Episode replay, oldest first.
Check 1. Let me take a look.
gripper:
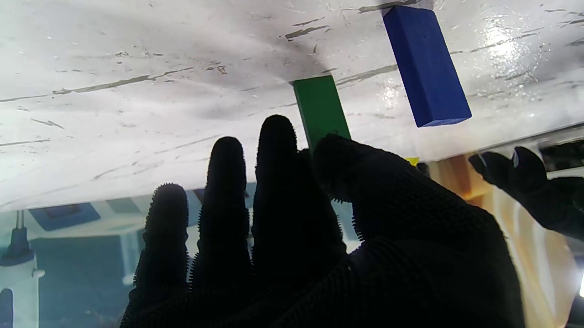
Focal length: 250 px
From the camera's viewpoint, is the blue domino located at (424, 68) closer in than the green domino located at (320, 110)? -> Yes.
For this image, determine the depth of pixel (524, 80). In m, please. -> 0.198m.
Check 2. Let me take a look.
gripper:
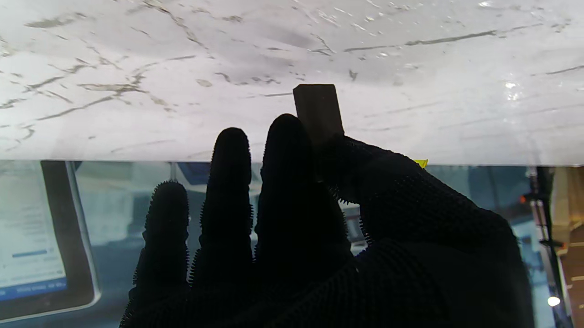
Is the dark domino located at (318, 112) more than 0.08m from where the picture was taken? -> Yes.
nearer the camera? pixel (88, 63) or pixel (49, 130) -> Pixel (88, 63).
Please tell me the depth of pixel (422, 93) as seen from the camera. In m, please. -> 0.172m.
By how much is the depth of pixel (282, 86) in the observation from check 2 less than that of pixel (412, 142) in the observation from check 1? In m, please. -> 0.231m.
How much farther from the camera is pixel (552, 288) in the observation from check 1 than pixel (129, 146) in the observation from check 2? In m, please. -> 1.015m.
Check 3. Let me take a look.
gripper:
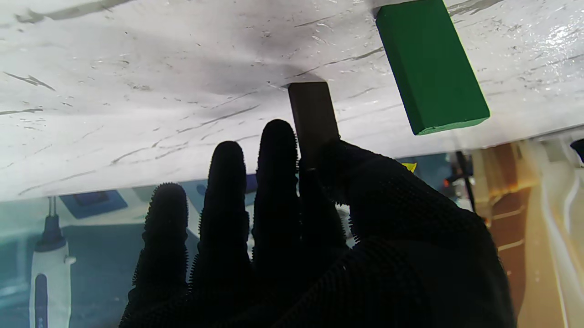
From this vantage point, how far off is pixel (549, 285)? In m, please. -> 1.097m.
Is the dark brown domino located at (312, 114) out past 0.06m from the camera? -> Yes.
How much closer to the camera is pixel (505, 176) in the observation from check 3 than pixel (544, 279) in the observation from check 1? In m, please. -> 0.239m.
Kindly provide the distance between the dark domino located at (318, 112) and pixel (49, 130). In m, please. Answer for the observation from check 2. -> 0.241m.
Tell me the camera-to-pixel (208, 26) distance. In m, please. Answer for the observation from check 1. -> 0.081m.
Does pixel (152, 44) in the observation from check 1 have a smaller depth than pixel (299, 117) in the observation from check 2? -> Yes.
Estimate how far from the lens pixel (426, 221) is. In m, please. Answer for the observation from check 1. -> 0.058m.
